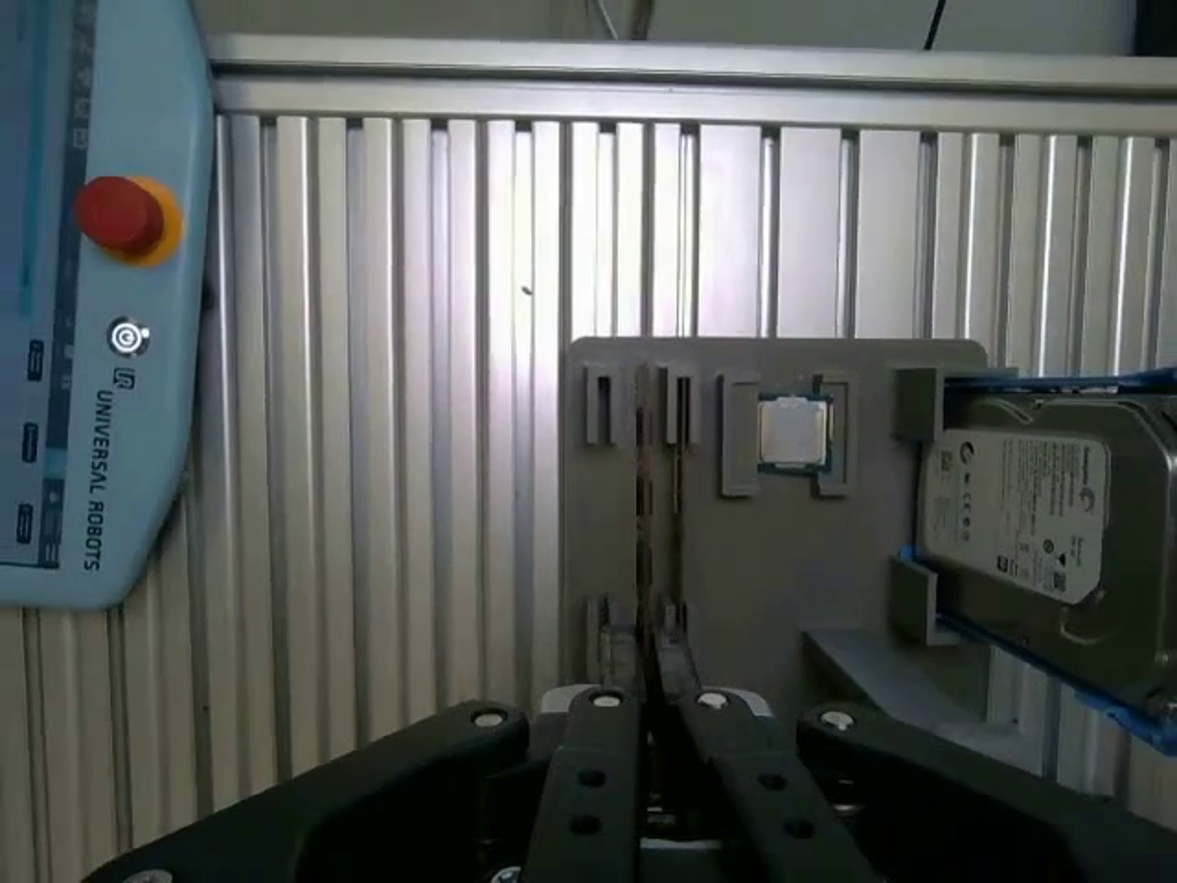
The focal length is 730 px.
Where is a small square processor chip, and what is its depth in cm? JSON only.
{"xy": [791, 433], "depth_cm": 34.3}
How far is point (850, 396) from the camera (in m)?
0.341
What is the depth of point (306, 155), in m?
0.340
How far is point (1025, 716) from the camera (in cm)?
37.7
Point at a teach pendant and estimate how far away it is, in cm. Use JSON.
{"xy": [92, 368], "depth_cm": 31.2}
